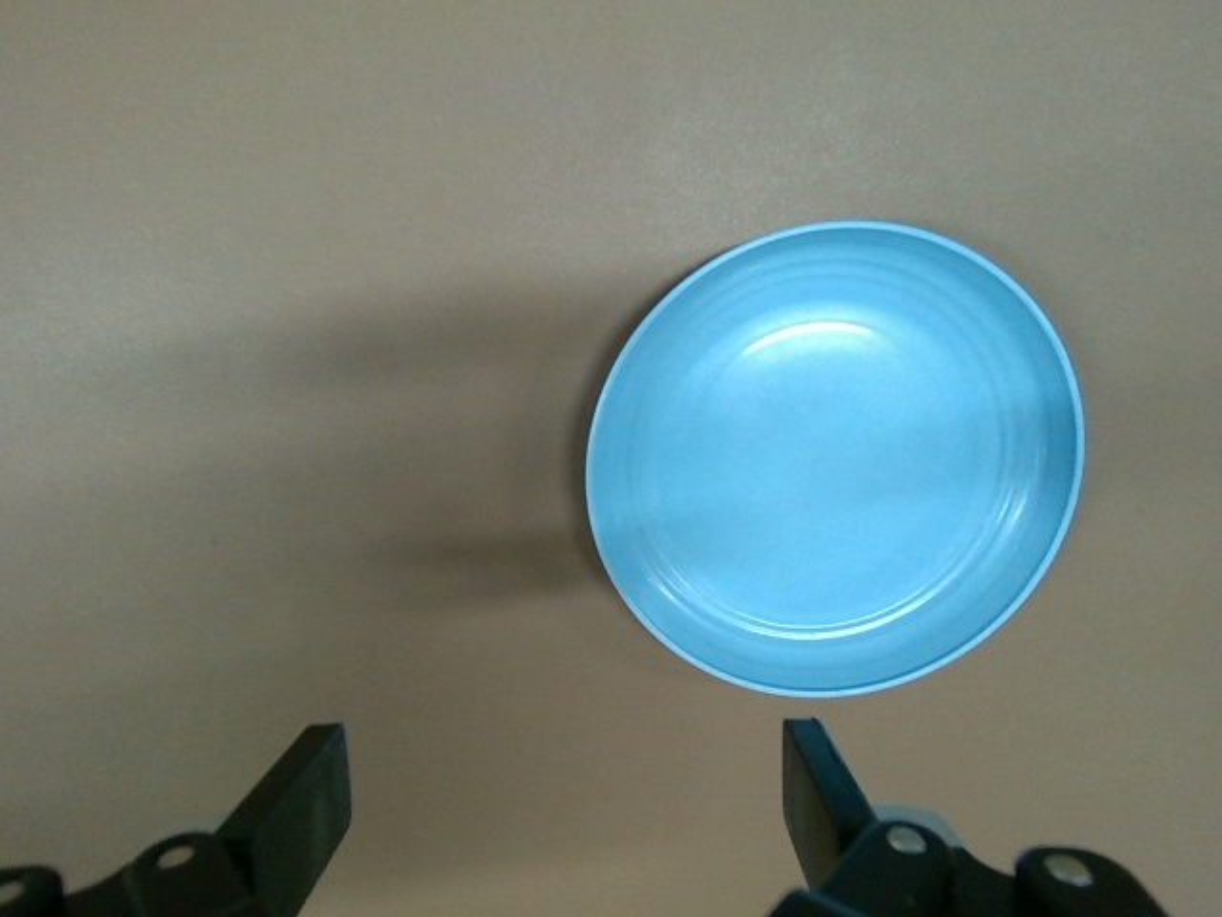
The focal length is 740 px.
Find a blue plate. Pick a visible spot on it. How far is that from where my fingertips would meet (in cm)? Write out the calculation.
Where the fingertips would meet: at (566, 730), depth ≈ 16.4 cm
Blue plate: at (833, 467), depth ≈ 31.1 cm
Ahead = object depth - fingertip depth = 31.1 - 16.4 = 14.7 cm
Right of the fingertips ≈ 10.3 cm
Down from the fingertips ≈ -5.7 cm
Distance = √(ahead² + right² + down²) = √(14.7² + 10.3² + (-5.7)²) = 18.8 cm
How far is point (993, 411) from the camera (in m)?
0.301
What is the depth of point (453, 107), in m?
0.282
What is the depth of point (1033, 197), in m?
0.288
